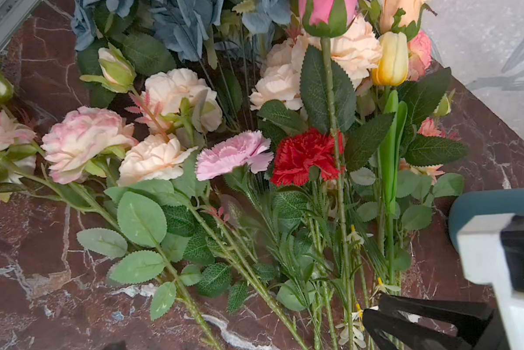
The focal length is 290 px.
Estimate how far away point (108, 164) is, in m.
0.253
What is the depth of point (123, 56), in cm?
26.9
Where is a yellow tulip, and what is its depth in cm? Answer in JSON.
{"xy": [391, 72], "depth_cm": 26.5}
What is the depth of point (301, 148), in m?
0.243
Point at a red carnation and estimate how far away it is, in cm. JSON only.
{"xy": [306, 151], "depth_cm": 24.0}
